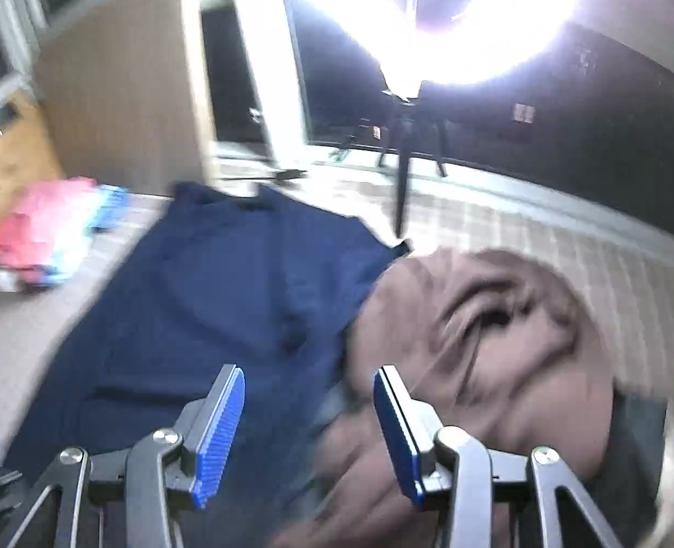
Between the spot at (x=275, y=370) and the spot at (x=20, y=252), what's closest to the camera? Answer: the spot at (x=275, y=370)
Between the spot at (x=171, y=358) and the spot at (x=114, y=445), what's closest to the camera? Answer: the spot at (x=114, y=445)
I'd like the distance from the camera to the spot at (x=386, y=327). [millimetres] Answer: 271mm
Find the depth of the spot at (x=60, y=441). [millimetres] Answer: 222mm
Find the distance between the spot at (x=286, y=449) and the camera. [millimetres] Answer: 239mm
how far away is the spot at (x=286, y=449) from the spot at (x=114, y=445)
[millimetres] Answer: 169mm
